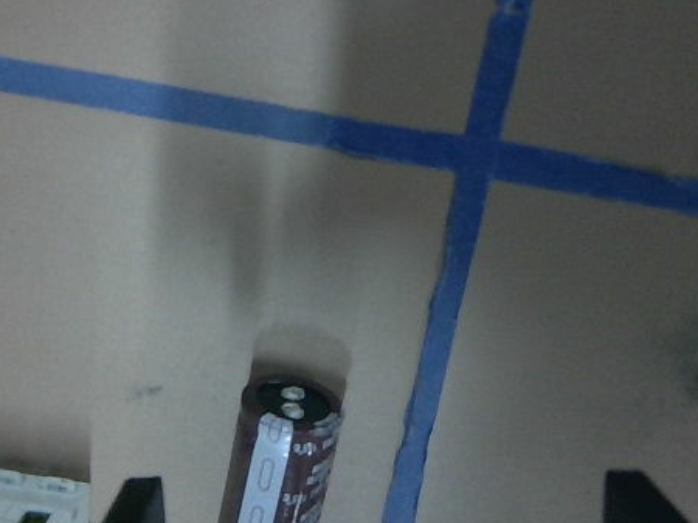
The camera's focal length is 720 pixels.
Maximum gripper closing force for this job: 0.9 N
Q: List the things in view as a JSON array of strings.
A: ["capacitor", "blue tape", "white object", "gripper fingertips", "light surface"]
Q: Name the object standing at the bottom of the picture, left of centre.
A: A cylindrical capacitor
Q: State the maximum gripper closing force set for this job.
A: 0.9 N
Q: what is distance between the spot at [413, 464] and the capacitor seen at [283, 480]
A: 0.050 m
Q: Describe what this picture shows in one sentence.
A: A dark brown cylindrical capacitor with a pale stripe sits on a light surface marked with crossing strips of blue tape, with part of a white object at the lower left and dark gripper tips at the bottom edge.
